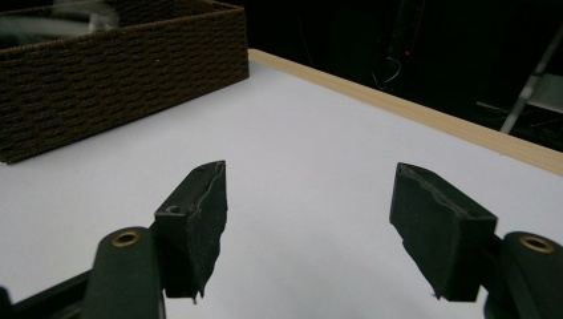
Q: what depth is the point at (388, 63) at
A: 166.4 cm.
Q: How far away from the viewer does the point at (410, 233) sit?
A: 9.1 cm.
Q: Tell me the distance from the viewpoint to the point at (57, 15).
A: 49.5 cm.
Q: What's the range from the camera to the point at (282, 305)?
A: 21.6 cm.
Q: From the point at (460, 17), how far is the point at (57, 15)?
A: 145.4 cm.
